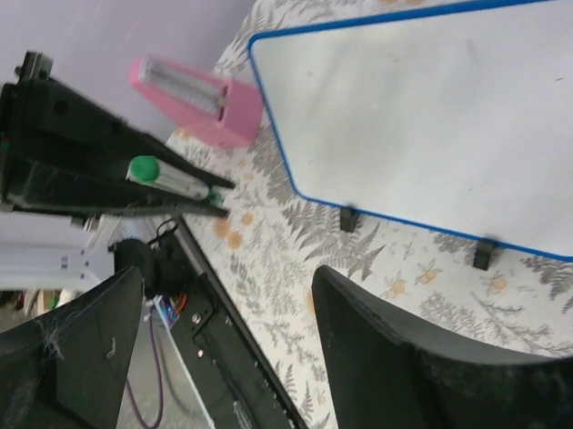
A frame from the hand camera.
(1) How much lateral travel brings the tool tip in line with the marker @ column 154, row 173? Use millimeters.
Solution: left 38 millimeters
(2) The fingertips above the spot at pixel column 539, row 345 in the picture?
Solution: yes
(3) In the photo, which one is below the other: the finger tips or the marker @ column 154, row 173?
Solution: the finger tips
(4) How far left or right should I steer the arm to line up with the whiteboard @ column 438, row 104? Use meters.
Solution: right 0.16 meters
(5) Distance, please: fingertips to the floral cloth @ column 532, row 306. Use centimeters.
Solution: 34 centimeters
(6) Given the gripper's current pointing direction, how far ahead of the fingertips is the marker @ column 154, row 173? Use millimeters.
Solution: 69 millimeters
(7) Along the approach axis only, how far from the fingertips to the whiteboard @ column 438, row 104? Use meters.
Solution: 0.19 meters
